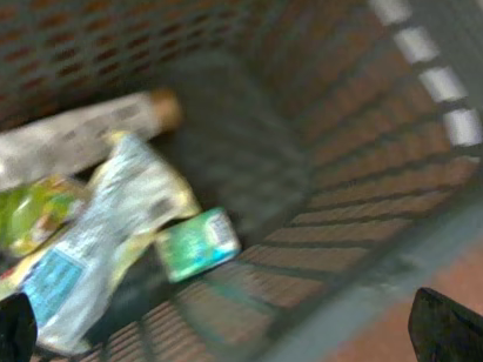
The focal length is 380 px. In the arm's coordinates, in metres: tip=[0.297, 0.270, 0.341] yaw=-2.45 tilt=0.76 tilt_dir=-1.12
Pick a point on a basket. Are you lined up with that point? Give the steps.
Basket: at (359, 139)
Spot straight below the gripper: (157, 290)
Offset right in the picture ~ 0.179 m
Offset up in the picture ~ 0.144 m
Picture right, in the arm's axes = (cos(yaw), sin(yaw)) = (cos(-2.45), sin(-2.45)) = (-0.770, -0.638)
Picture up, in the arm's axes = (-sin(yaw), cos(yaw)) = (0.638, -0.770)
Move = offset right * picture right + offset up * picture up = 0.179 * (-0.770, -0.638) + 0.144 * (0.638, -0.770) = (-0.046, -0.225) m
Goal = tip + move = (0.297, 0.270) + (-0.046, -0.225) = (0.251, 0.045) m
Length of the move = sqrt((-0.046)**2 + (-0.225)**2) = 0.230 m
Lined up (within 0.02 m)? 0.230 >= 0.02, so no
